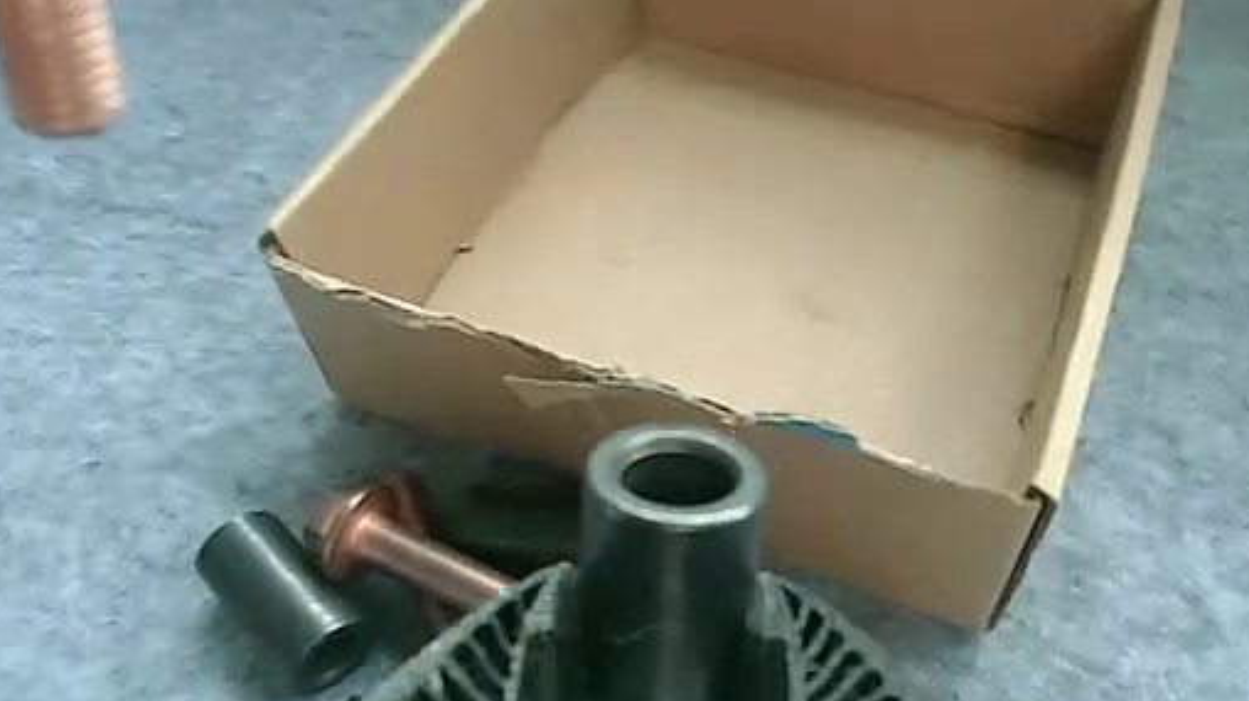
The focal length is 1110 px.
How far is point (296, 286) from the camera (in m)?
0.215
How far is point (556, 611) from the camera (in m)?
0.114
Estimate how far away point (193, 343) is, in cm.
26.6
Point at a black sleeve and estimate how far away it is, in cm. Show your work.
Position in the image: (665, 594)
Endpoints: (569, 595), (750, 611)
Span in pixels = √((750 - 569)² + (611 - 595)²) = 182 px
Actual span ≈ 1.9 cm
Depth = focal length · actual span / span in pixels = 1110 · 1.9 / 182 = 11.6 cm
